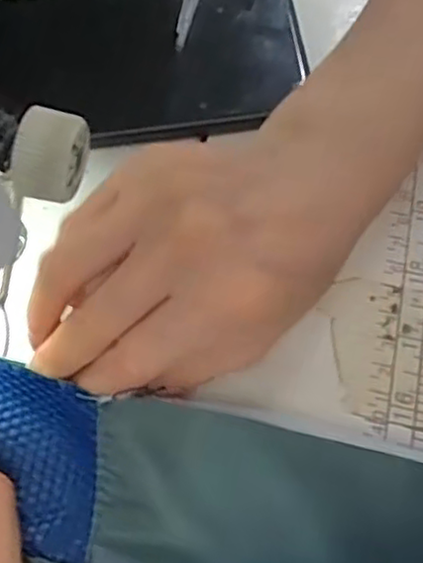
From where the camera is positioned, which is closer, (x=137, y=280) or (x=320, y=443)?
(x=137, y=280)

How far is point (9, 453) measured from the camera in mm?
239

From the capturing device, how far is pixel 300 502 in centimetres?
23.4

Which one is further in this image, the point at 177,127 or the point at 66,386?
the point at 177,127

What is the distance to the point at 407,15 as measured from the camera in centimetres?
25.4

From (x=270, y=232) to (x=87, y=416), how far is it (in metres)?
0.09

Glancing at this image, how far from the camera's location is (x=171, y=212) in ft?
0.67

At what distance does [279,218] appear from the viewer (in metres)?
0.22

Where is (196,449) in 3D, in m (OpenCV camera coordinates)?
(-0.006, 0.057, 0.233)

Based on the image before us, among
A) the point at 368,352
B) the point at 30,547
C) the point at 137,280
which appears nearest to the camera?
the point at 137,280

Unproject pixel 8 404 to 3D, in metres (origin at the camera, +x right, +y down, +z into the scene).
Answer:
(-0.075, 0.045, 0.243)

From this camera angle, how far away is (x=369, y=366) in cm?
26.1

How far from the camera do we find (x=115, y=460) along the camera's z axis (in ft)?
0.75

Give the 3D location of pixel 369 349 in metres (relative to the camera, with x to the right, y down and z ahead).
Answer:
(0.058, 0.025, 0.263)

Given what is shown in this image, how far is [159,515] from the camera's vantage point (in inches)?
8.92

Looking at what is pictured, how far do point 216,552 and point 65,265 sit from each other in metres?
0.11

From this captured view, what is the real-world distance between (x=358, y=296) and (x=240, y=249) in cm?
8.0

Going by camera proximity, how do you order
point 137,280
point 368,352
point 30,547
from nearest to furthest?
point 137,280
point 30,547
point 368,352

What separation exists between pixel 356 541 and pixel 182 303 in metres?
0.10

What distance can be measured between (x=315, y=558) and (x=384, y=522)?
0.03 meters

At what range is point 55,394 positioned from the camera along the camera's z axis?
9.19 inches

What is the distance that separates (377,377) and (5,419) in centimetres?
13.8

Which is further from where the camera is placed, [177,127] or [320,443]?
[177,127]
